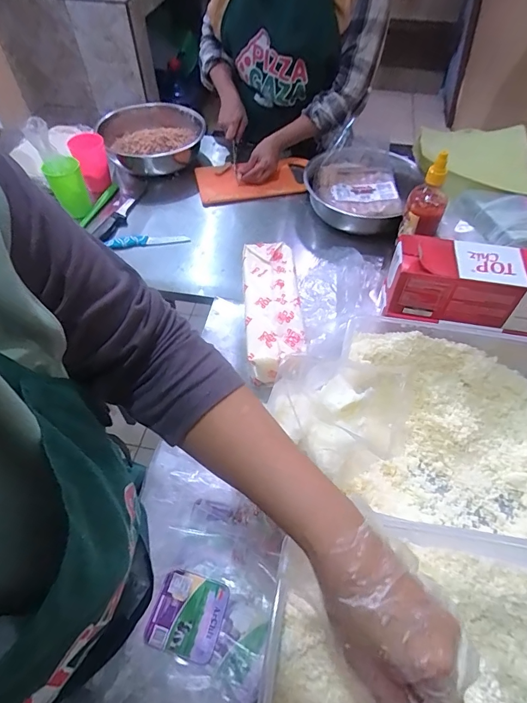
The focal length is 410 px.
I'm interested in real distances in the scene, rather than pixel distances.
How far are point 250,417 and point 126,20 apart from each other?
6.082ft

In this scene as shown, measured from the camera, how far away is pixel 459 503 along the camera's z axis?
54.5cm

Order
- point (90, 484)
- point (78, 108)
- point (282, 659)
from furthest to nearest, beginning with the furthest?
point (78, 108) → point (282, 659) → point (90, 484)

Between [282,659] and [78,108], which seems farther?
[78,108]

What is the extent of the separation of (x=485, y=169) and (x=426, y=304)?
0.578 metres

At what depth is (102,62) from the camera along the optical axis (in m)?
1.669

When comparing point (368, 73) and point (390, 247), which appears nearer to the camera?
point (390, 247)

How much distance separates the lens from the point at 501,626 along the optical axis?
1.259 feet

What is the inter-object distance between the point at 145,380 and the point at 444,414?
441mm

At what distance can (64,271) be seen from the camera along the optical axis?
0.257 metres

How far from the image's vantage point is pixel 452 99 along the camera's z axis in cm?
186.9

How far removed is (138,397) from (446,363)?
45.9 centimetres

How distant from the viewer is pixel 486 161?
0.973 m

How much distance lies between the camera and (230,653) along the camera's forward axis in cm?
45.3

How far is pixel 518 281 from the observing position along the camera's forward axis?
569mm

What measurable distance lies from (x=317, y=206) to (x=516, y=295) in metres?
0.471

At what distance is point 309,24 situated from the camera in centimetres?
86.3

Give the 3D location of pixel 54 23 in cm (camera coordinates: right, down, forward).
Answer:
(-79.9, -125.7, 158.7)

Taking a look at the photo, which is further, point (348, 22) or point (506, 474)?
point (348, 22)

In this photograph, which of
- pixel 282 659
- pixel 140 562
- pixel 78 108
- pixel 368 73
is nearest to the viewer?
pixel 282 659

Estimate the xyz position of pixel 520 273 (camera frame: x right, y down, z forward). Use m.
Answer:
(0.366, -0.110, 0.579)

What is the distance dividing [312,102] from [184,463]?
2.805ft

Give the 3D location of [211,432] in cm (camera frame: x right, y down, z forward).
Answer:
(-4.0, 6.3, 31.9)
